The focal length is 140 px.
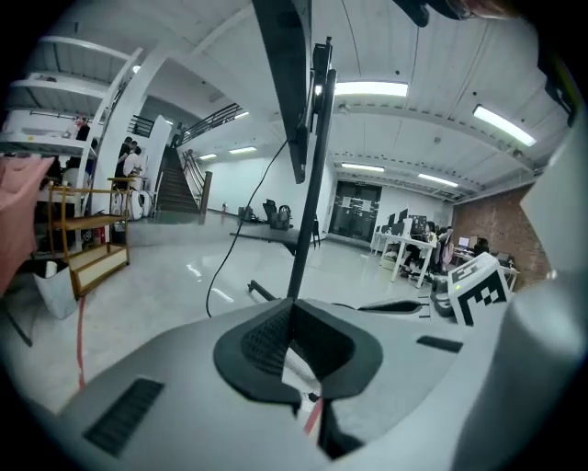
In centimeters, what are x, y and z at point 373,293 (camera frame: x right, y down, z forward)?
(99.5, 74.8, 149.4)

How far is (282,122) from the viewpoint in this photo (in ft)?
8.534

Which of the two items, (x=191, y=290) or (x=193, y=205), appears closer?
(x=191, y=290)

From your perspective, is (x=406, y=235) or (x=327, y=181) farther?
(x=327, y=181)

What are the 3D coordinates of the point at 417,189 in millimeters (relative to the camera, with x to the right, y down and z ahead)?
(4478, -1590, 3871)

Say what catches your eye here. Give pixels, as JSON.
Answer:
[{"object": "wooden rack", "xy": [87, 235]}]

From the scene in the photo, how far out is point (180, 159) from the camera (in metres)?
4.633

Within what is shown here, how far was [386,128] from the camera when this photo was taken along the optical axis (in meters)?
2.122

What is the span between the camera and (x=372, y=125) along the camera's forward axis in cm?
220.3

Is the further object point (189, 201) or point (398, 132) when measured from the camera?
point (189, 201)

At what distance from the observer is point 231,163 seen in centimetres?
470.8

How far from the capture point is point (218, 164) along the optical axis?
498.9 cm

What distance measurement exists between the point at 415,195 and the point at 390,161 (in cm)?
195.7

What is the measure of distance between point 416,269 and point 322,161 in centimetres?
314.0

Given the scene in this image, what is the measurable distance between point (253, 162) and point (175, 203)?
2.745 m

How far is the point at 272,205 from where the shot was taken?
12.262 ft

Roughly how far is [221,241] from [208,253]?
2.486 ft

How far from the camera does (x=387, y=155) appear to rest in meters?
3.078
